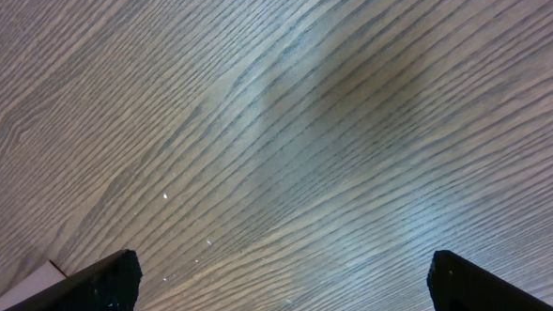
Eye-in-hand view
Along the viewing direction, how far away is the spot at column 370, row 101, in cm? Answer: Approximately 22.0 centimetres.
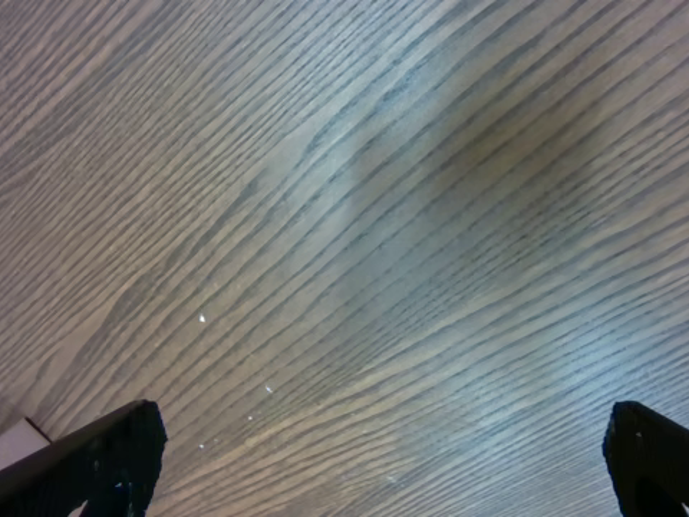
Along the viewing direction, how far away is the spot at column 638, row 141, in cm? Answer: Approximately 20.0 centimetres.
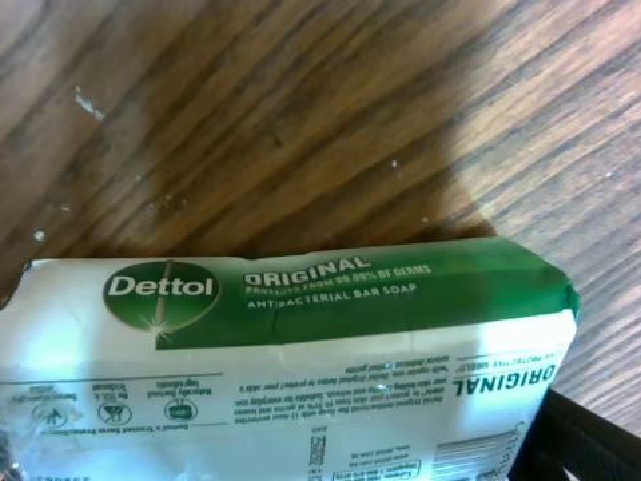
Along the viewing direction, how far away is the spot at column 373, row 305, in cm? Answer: Approximately 6.8 centimetres.
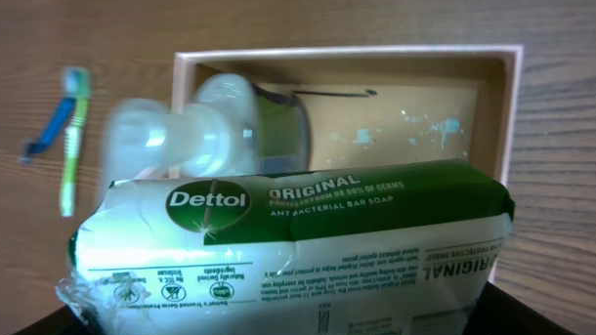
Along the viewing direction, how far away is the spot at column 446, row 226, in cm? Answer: Approximately 6.2 centimetres.
